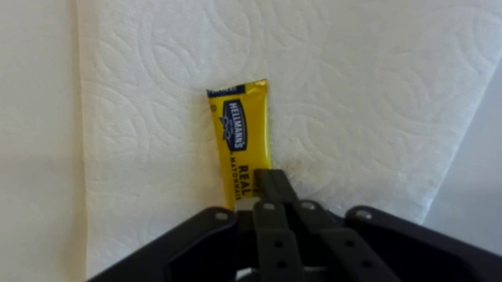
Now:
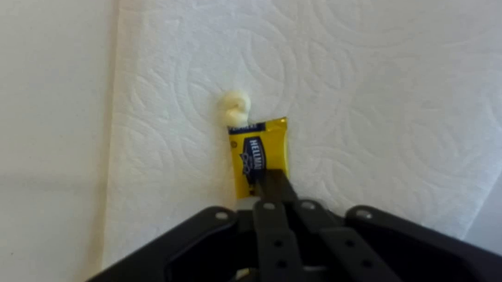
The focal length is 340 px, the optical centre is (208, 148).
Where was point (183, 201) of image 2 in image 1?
[160, 167]
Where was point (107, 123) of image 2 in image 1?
[76, 93]
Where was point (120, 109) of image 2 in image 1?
[88, 78]
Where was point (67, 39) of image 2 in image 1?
[25, 8]
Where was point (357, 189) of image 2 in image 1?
[332, 143]
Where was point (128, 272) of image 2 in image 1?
on the gripper
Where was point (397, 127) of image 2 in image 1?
[368, 76]
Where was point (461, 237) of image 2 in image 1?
[438, 184]
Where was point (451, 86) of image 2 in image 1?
[419, 28]
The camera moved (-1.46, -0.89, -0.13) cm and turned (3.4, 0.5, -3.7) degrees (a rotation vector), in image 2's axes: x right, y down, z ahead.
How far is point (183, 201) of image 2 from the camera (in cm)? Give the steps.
Match in image 1: (160, 167)
Lens distortion: small
Without the rotation = (160, 167) rotated by (-3.4, -0.5, 3.7) degrees = (155, 184)
Parallax in x = 155 - 183 = -28 px
Pixels from centre = 155 - 208 = -53 px
Depth = (focal length * move right - pixels from centre * move ahead) / parallax = (340 * (-1.46) - (-53) * (-0.13)) / (-28) = (-496.4 - 6.89) / (-28) = -503.29 / (-28) = 18.0 cm
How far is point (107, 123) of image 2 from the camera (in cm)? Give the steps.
Match in image 1: (76, 93)
Lens distortion: small
Without the rotation = (76, 93) rotated by (-3.4, -0.5, 3.7) degrees = (77, 105)
Parallax in x = 77 - 107 = -30 px
Pixels from centre = 77 - 208 = -131 px
Depth = (focal length * move right - pixels from centre * move ahead) / parallax = (340 * (-1.46) - (-131) * (-0.13)) / (-30) = (-496.4 - 17.03) / (-30) = -513.43 / (-30) = 17.1 cm
